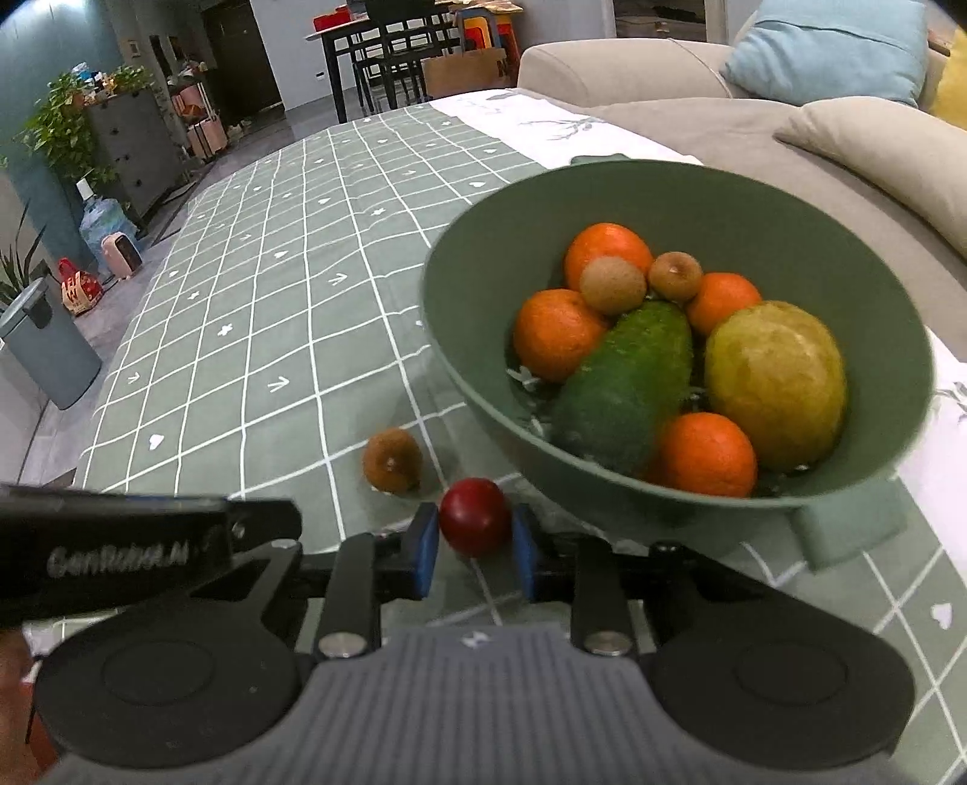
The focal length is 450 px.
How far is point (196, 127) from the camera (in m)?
2.919
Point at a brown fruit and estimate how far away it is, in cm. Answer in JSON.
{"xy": [391, 462], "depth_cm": 18.0}
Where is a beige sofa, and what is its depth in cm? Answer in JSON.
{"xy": [714, 115], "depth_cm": 48.7}
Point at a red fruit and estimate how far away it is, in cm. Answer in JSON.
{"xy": [475, 515], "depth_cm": 13.5}
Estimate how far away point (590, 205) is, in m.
0.213
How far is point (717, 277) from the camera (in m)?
0.193
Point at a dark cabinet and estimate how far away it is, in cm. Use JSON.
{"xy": [130, 151], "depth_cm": 188.3}
